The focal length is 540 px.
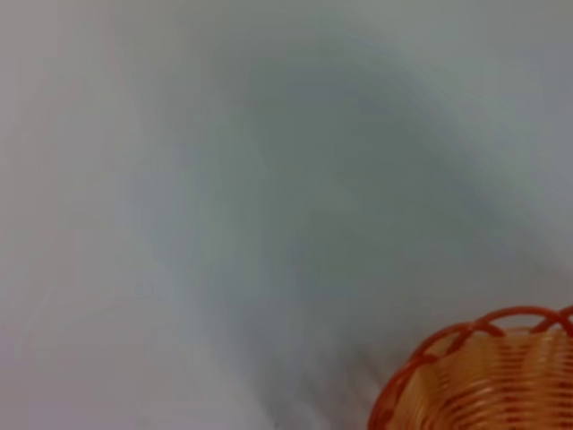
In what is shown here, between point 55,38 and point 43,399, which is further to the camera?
point 55,38

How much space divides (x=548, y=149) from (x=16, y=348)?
0.257m

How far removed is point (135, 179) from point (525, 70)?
0.212 meters

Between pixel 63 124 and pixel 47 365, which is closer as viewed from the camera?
pixel 47 365

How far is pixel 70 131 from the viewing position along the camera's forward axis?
0.802 feet

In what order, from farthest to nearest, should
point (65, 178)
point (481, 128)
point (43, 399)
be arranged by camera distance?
point (481, 128)
point (65, 178)
point (43, 399)

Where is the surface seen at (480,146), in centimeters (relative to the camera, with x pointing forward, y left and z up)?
(27.2, -9.9, 3.5)

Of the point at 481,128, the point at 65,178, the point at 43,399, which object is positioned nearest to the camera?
the point at 43,399

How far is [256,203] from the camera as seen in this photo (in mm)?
243

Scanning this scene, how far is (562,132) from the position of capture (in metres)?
0.282

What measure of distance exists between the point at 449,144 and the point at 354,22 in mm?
84

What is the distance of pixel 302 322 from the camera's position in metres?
0.224

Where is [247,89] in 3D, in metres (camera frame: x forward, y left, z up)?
(0.266, 0.016, 0.063)

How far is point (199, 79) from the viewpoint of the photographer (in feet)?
0.868

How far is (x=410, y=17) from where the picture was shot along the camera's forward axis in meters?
0.300

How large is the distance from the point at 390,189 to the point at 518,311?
76 mm

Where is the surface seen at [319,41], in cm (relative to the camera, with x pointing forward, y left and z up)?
(28.4, -2.0, 9.1)

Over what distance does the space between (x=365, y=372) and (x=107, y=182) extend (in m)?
0.135

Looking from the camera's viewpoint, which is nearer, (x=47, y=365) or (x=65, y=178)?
(x=47, y=365)

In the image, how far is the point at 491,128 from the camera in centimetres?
27.7

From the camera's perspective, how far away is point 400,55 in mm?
288

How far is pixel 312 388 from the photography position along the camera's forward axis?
21.5 centimetres

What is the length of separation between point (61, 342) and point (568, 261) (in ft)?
0.725
